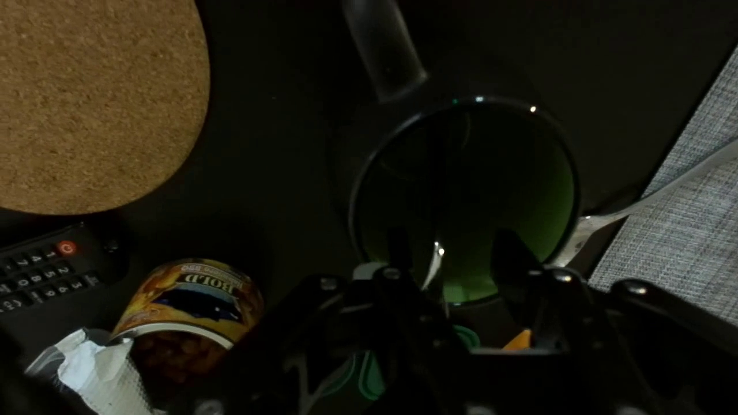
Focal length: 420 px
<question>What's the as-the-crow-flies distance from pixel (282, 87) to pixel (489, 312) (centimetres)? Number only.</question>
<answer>22.9</answer>
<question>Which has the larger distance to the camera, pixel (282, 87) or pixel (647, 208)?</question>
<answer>pixel (647, 208)</answer>
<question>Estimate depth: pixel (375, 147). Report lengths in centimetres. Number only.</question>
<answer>14.9</answer>
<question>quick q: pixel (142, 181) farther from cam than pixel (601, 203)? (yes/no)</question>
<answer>No.</answer>
